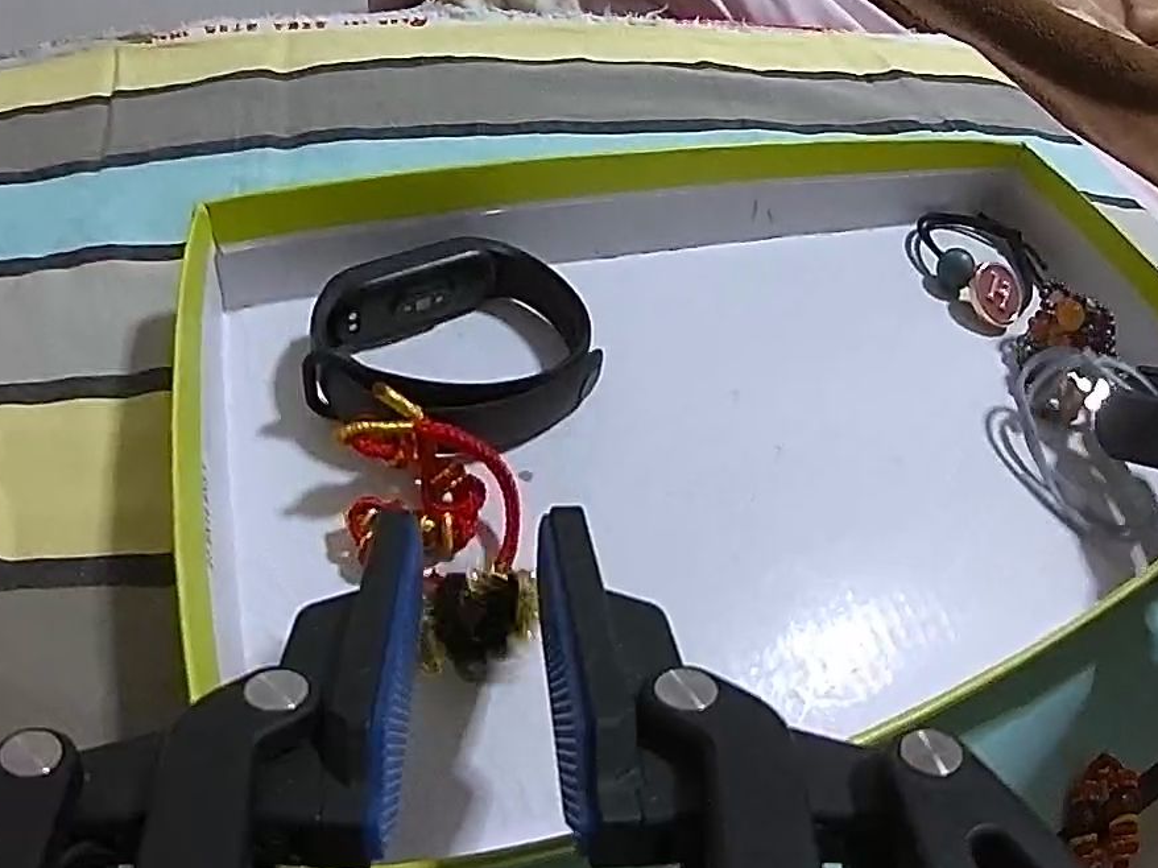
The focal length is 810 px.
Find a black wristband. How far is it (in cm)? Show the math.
Location: (380, 301)
Edge pixels: (312, 312), (601, 363)
Size in pixels = √((601 − 312)² + (363 − 312)²) = 293 px
Physical size ≈ 6.5 cm
Distance from the camera = focal length × physical size ÷ size in pixels = 810 × 6.5 ÷ 293 = 18.0 cm
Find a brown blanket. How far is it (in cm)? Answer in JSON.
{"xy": [1097, 50], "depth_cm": 49.4}
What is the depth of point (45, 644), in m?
0.133
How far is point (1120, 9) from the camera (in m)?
0.742
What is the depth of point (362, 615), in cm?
8.9
